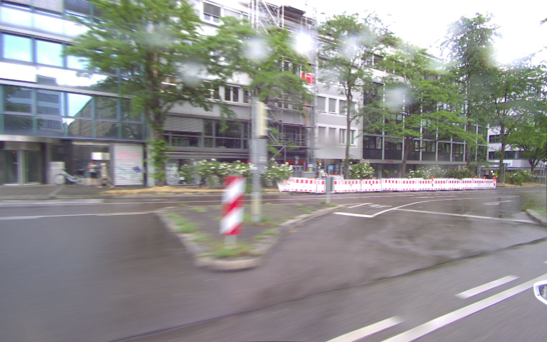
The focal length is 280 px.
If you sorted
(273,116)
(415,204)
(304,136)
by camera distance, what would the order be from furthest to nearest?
(304,136), (273,116), (415,204)

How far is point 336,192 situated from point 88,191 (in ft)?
54.6

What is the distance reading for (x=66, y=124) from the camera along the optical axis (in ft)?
60.5

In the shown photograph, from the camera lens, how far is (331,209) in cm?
1105

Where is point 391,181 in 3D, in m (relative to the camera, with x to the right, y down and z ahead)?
(10.30, 0.73, 25.00)

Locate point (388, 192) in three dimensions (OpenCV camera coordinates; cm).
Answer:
(1003, 162, 2488)

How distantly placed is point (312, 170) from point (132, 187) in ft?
46.4

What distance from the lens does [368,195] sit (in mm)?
23836

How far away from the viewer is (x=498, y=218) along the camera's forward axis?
32.8ft

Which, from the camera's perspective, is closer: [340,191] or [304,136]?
[340,191]

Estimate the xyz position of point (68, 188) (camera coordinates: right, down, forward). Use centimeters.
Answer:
(-1239, 88, 1681)

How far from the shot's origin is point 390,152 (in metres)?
36.5

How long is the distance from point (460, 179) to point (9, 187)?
3704 cm

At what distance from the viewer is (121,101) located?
20.1 meters

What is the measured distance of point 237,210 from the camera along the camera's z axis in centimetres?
495

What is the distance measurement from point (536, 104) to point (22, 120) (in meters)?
50.1

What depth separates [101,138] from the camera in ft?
64.2

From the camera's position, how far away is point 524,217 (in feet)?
33.5

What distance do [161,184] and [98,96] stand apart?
29.8 feet

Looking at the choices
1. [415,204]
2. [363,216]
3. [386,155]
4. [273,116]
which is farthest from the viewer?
[386,155]

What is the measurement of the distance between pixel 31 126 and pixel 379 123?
28097 millimetres

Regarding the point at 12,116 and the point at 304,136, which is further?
the point at 304,136

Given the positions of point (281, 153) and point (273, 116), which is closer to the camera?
point (273, 116)
